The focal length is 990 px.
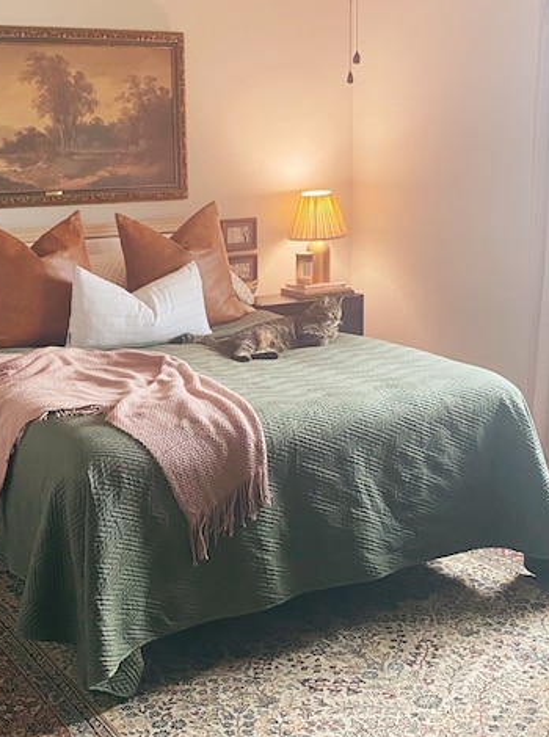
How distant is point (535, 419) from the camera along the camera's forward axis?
439cm

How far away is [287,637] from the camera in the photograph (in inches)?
118

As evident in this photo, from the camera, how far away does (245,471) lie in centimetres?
279

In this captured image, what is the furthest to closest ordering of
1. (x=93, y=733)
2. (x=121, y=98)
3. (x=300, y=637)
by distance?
(x=121, y=98)
(x=300, y=637)
(x=93, y=733)

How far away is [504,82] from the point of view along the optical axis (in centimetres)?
450

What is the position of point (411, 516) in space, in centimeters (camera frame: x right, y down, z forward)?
(43, 47, 312)

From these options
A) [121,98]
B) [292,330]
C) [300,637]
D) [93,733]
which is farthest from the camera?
[121,98]

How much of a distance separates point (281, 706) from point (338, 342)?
166 centimetres

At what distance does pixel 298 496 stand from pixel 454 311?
2280 millimetres

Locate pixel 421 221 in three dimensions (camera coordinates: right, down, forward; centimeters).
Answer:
(74, -74, 507)

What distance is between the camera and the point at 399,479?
10.1ft

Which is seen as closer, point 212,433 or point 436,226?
point 212,433

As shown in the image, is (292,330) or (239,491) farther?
(292,330)

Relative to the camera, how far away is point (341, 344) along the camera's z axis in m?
3.91

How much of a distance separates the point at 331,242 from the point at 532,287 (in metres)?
1.35

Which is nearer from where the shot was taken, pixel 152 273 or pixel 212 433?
pixel 212 433

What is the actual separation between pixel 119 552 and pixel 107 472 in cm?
22

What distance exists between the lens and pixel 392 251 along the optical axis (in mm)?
5285

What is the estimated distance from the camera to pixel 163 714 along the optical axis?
262 cm

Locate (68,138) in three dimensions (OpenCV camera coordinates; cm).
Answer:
(-96, -106, 456)

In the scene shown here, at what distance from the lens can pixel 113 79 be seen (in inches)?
182

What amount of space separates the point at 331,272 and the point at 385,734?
3.36 metres

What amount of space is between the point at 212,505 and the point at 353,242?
307 centimetres
